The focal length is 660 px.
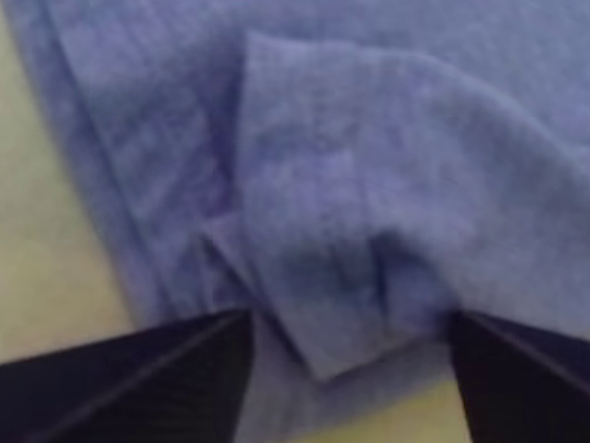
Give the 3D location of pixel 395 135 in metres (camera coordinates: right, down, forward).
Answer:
(0.020, -0.017, 0.130)

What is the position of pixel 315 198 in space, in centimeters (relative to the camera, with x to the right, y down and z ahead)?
(0.4, -0.4, 12.6)

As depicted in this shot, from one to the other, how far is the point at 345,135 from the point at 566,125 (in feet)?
0.202

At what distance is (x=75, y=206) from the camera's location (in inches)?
5.17

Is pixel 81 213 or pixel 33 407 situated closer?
pixel 33 407

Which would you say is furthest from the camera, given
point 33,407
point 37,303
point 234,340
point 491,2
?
point 491,2

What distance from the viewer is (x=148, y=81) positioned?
0.133 metres

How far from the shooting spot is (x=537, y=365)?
0.073 metres

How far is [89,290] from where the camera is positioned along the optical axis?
0.131 m

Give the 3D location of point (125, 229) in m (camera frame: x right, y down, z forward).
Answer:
(-0.035, 0.002, 0.132)

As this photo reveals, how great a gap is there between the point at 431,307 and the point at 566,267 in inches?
1.43

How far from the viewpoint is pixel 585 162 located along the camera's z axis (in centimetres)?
13.9

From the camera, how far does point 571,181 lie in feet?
0.449

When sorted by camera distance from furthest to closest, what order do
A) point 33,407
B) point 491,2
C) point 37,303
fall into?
point 491,2
point 37,303
point 33,407

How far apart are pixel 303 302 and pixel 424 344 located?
2.9 cm

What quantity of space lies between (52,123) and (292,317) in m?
0.063

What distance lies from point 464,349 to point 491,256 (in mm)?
40

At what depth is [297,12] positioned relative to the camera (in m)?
0.140

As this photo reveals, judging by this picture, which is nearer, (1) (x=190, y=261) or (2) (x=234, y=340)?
(2) (x=234, y=340)

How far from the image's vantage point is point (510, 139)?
133 mm

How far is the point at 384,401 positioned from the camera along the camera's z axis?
141 mm

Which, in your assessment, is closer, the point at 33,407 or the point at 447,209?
the point at 33,407

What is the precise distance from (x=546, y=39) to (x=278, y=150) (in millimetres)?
77
